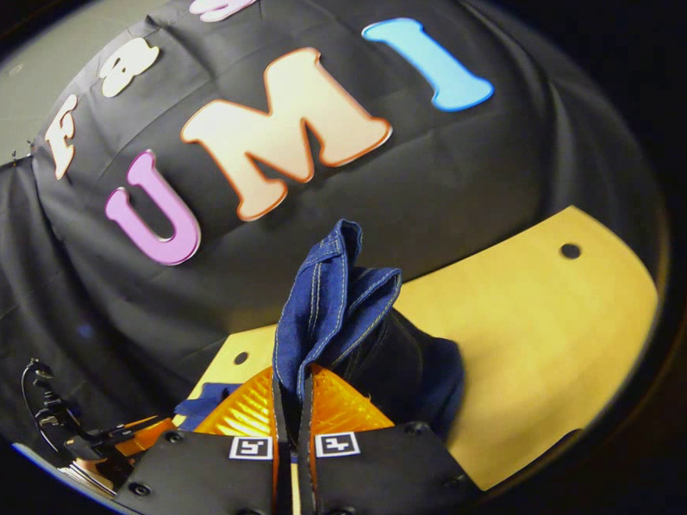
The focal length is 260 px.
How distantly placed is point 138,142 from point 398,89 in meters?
0.508

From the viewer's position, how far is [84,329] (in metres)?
0.484

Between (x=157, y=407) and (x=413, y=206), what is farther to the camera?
(x=157, y=407)

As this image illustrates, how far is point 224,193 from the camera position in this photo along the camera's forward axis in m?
0.405

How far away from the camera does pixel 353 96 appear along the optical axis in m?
0.314

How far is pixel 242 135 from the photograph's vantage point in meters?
0.340

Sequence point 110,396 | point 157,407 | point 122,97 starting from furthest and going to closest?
1. point 157,407
2. point 110,396
3. point 122,97

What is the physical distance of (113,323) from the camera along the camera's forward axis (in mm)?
575

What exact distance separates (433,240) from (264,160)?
13.44 inches

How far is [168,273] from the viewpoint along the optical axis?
1.651 feet

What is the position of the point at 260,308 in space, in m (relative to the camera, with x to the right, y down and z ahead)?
(-0.191, 0.139, 0.553)

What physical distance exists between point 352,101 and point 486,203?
0.317m

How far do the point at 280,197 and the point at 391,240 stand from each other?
0.709 feet

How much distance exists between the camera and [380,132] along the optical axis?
0.348 metres

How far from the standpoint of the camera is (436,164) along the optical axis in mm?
380

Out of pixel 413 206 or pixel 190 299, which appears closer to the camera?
pixel 413 206

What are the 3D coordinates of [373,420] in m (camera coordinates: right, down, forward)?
(0.016, 0.070, 0.077)

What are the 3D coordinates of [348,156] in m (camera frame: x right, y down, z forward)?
(0.014, -0.181, 0.367)

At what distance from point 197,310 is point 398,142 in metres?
0.635

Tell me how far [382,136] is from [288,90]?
169 mm

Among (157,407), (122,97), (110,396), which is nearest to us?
(122,97)

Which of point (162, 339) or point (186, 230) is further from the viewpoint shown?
point (162, 339)

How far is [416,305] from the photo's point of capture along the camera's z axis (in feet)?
1.355
